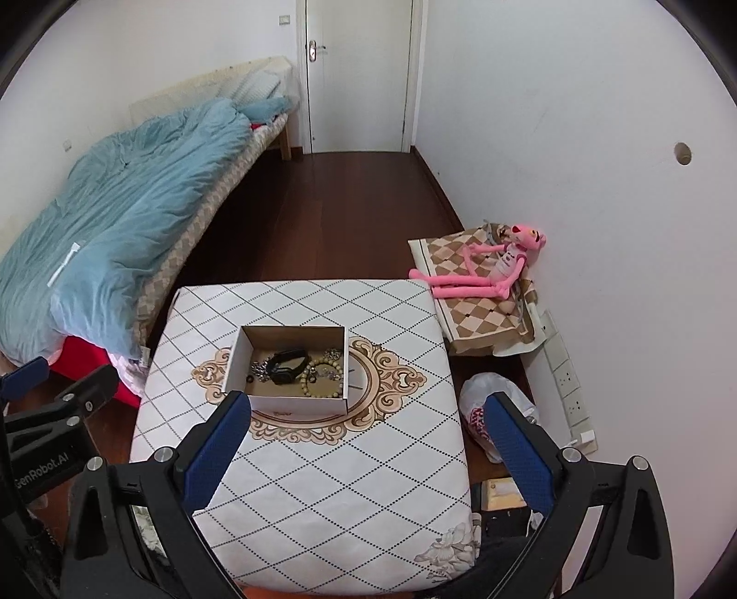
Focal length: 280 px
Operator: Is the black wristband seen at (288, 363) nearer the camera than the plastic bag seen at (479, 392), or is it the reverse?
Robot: That's the black wristband.
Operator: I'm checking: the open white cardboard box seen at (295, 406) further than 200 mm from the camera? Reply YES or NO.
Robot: YES
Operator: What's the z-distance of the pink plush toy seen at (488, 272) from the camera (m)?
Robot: 0.945 m, roughly.
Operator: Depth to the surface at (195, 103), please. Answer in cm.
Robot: 142.0 cm.
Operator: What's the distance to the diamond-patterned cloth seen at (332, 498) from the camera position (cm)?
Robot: It's roughly 33.6 cm from the lens.
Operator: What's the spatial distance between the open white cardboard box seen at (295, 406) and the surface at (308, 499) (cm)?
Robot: About 14.1 cm, straight-line.
